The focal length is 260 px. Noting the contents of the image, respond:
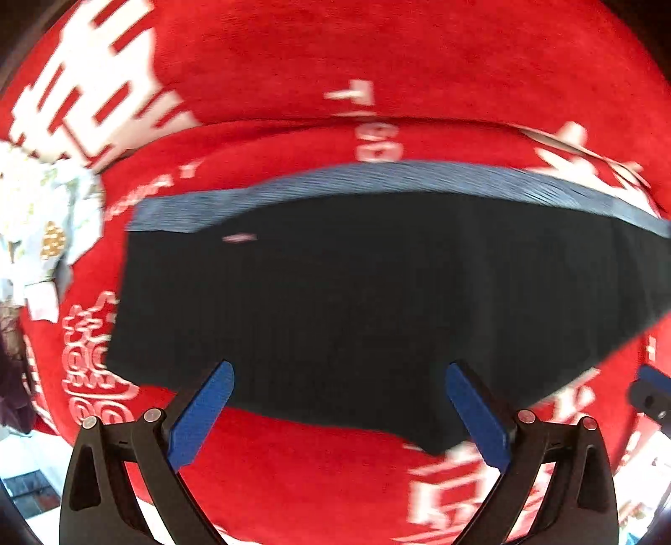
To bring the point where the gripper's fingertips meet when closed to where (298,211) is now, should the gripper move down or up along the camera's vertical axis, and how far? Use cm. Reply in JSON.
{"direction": "up", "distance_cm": 9.2}

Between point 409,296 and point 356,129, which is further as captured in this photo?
point 356,129

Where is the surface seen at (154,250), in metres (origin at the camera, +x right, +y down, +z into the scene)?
(-0.187, -0.033, 0.215)

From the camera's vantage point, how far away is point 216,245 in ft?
0.68

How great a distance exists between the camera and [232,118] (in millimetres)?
236

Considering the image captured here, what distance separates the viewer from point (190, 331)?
190 mm

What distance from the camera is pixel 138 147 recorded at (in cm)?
24.5

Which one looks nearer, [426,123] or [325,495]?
[325,495]

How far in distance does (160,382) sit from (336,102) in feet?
1.04

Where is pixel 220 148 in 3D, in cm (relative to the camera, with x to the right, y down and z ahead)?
(-13.8, -16.0, 25.4)

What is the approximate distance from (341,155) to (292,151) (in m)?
0.05

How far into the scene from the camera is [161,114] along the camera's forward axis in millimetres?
200

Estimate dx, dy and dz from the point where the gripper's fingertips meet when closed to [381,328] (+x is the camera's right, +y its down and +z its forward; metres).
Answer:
(0.030, -0.005, 0.035)

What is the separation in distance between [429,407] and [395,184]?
0.17 meters

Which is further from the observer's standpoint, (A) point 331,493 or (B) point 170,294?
(B) point 170,294

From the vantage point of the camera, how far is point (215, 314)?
7.48 inches

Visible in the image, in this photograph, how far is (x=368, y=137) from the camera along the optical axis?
0.23 m

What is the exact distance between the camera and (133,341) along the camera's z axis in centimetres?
19.3

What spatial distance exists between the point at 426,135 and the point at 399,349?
0.709 ft

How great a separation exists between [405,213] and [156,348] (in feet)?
0.81

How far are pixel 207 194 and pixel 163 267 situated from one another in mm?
85

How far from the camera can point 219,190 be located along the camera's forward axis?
0.735ft

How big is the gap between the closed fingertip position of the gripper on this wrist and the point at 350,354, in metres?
0.04

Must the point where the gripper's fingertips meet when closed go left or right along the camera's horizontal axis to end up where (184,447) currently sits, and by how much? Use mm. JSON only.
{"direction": "left", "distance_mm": 48}

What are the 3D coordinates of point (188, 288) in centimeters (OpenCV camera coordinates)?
(-13.2, 0.5, 20.1)
